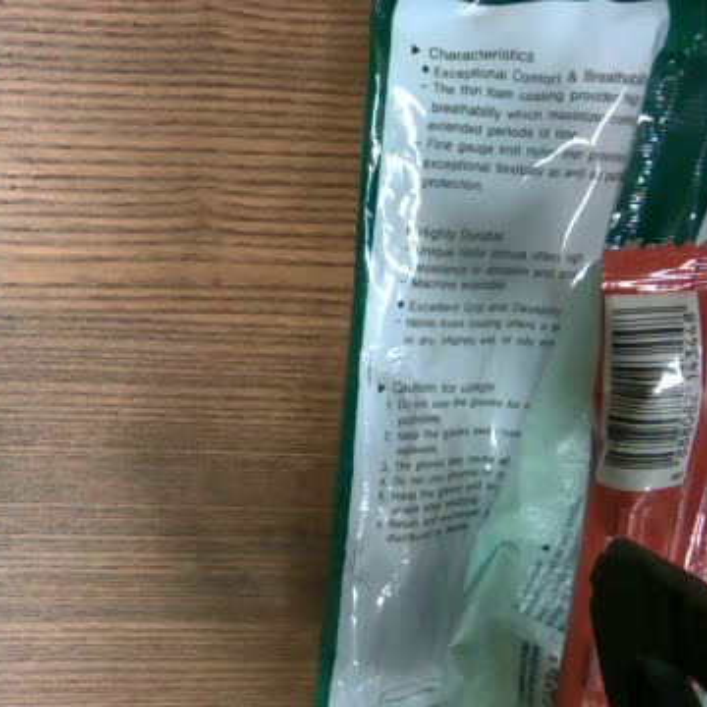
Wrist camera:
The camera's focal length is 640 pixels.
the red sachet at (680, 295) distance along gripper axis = 2 cm.
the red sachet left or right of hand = Right.
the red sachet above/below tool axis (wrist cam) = 4 cm up.
